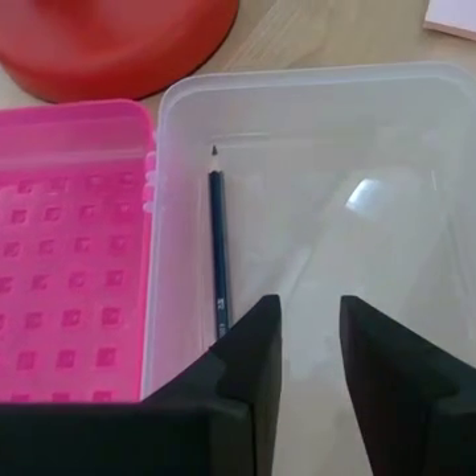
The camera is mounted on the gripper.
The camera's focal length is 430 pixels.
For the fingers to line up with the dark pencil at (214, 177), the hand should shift 3.7cm left.
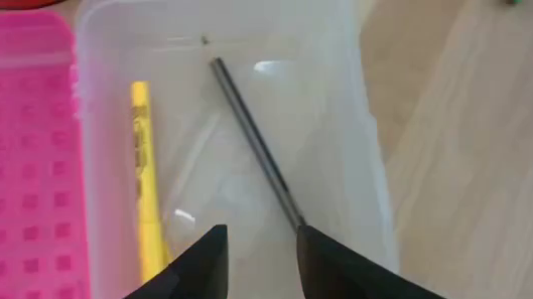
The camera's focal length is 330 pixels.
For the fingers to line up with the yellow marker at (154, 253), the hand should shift 4.9cm left.
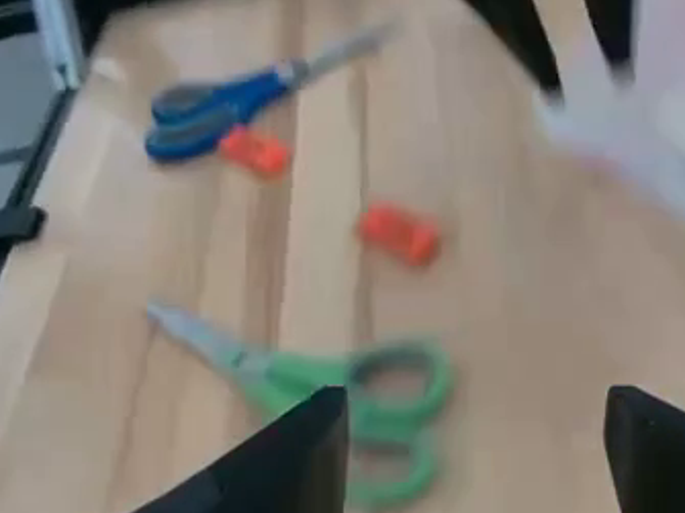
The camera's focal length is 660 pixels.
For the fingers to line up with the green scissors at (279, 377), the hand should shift 7.1cm left.
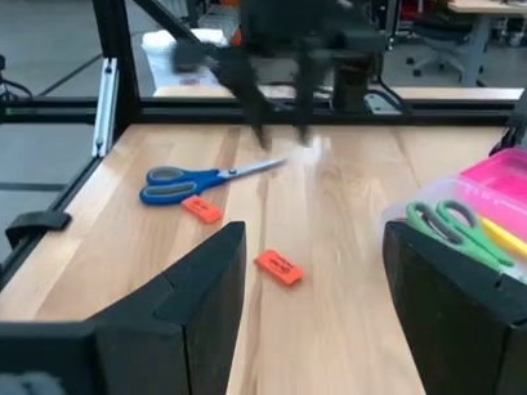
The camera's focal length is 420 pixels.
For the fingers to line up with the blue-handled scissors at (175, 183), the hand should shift 12.9cm left.
